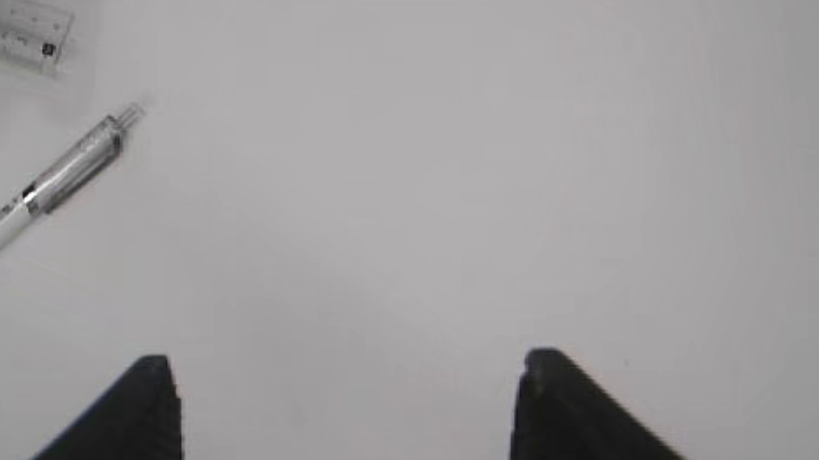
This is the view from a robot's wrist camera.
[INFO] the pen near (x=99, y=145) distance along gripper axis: 255 mm
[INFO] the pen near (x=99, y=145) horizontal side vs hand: Left
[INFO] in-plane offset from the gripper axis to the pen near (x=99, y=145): Left 101 mm; down 62 mm
